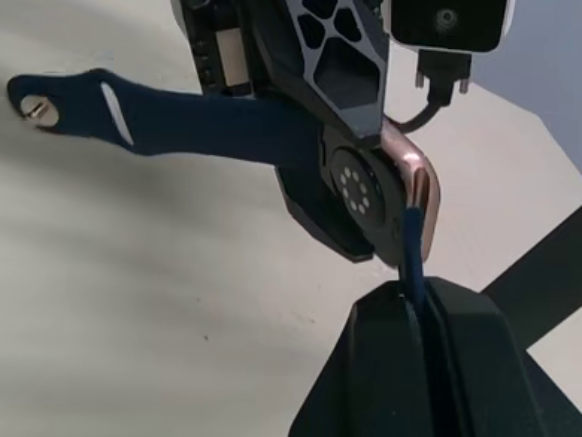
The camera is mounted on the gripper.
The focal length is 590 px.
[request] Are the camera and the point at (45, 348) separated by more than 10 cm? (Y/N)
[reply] Y
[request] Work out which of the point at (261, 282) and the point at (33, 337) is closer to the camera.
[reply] The point at (33, 337)
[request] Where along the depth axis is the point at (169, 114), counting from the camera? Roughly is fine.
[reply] About 16 cm
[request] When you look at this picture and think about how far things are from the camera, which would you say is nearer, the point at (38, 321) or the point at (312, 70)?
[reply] The point at (312, 70)
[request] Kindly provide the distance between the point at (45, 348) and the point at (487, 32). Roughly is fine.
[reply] About 19 cm
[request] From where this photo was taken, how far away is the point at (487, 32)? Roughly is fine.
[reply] About 20 cm
